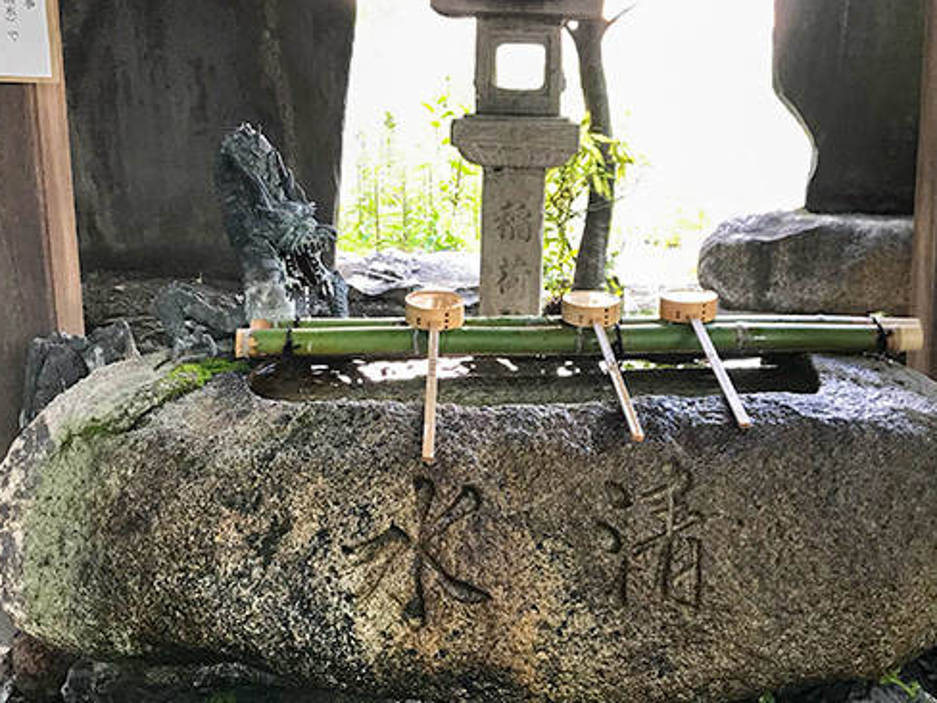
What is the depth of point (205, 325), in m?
2.963
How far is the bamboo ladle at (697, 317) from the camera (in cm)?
290.0
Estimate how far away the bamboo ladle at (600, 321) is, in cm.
284.3
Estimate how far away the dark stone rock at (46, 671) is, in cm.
315.8
